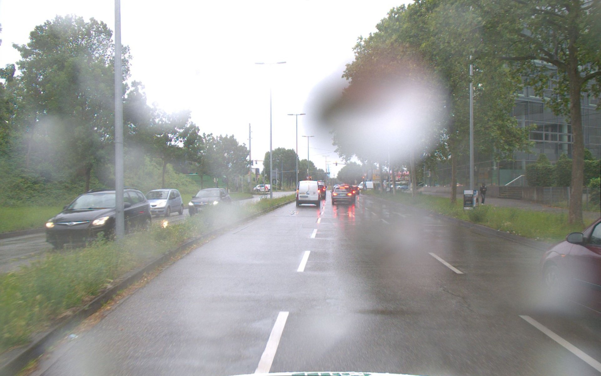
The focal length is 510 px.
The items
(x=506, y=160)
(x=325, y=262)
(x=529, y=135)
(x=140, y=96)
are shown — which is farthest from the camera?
(x=140, y=96)

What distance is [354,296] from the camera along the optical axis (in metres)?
7.22

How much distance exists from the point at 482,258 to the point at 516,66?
11009 millimetres

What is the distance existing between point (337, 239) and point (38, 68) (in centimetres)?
3160

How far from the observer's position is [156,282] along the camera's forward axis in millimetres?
8240

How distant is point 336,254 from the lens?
38.4ft

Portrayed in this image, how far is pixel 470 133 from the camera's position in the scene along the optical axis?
28481mm

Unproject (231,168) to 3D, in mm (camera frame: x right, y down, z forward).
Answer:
(-11226, -2357, 76353)

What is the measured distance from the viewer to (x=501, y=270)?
9426 mm

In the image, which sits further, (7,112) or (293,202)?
(293,202)

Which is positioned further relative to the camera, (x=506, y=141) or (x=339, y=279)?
(x=506, y=141)

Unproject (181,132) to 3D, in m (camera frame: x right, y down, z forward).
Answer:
(-11.34, -4.59, 46.16)

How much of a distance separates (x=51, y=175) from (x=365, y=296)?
37750 millimetres

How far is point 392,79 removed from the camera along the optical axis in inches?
1150

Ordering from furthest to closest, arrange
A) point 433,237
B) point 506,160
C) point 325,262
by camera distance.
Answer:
point 506,160
point 433,237
point 325,262

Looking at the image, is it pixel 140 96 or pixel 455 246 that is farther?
pixel 140 96

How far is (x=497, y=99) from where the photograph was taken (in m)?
31.7

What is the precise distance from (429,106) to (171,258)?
20865 mm

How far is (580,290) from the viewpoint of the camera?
575cm

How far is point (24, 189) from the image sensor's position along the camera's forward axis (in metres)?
34.7

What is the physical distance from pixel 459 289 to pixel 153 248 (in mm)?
5795

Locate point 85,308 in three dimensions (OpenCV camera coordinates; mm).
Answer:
(-2543, 1359, 5837)

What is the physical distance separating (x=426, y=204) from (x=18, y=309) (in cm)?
3098
